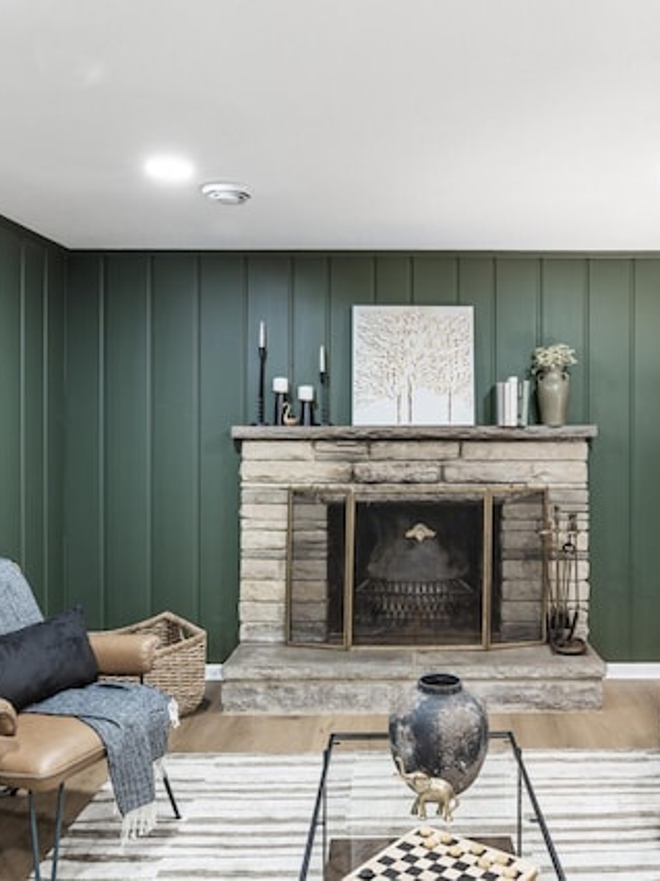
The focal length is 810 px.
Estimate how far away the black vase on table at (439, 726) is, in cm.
199.5
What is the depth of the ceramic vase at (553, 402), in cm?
440.2
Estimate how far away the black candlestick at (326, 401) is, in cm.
453.1
